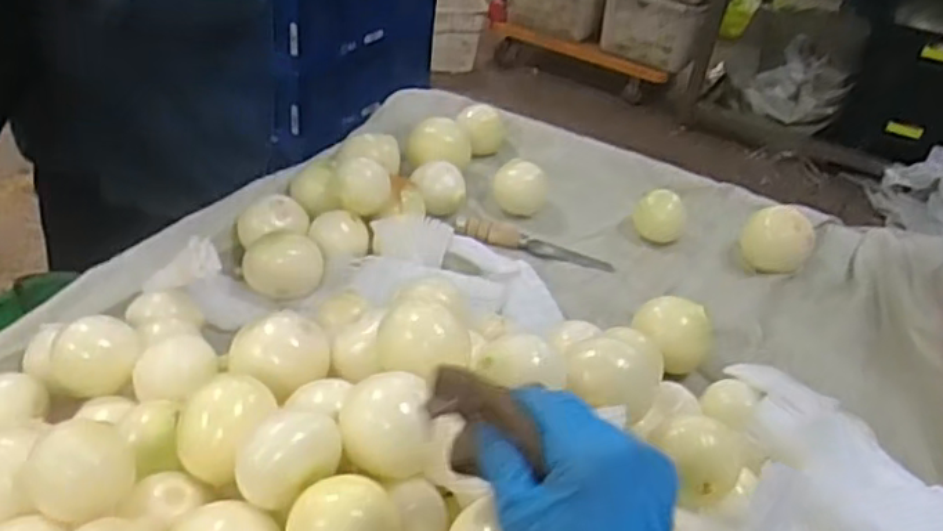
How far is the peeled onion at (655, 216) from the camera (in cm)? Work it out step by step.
Edge pixels: (658, 188), (658, 244)
Actual span parallel to the image plane ≈ 7.5 cm
Span in pixels = 244 - 188 = 56 px
Focal length ≈ 800 px
Depth = focal length · actual span / span in pixels = 800 · 7.5 / 56 = 107.1 cm
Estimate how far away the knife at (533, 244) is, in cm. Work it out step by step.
Edge pixels: (452, 222), (615, 269)
Actual span parallel to the image plane ≈ 21.5 cm
Span in pixels = √((615 - 452)² + (269 - 222)²) = 170 px
Depth = focal length · actual span / span in pixels = 800 · 21.5 / 170 = 101.2 cm
